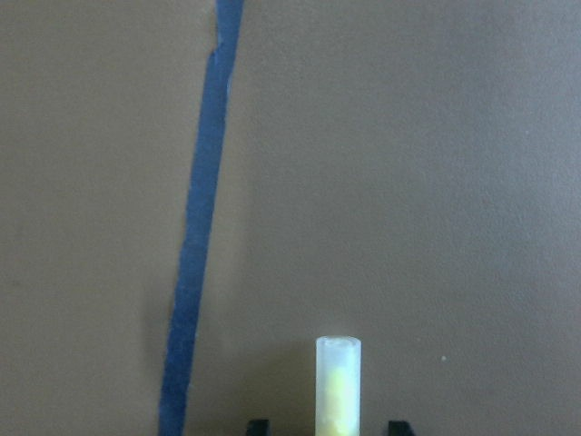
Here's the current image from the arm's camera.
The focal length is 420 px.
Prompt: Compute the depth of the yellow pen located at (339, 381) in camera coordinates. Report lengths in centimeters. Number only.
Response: 15.0

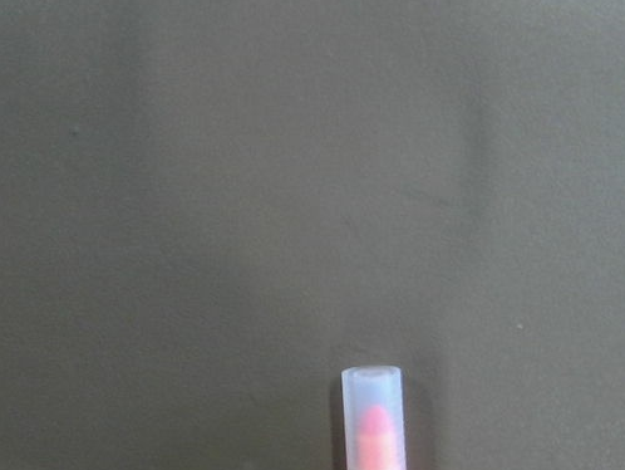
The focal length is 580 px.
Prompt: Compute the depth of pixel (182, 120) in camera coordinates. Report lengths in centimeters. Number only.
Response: 16.6

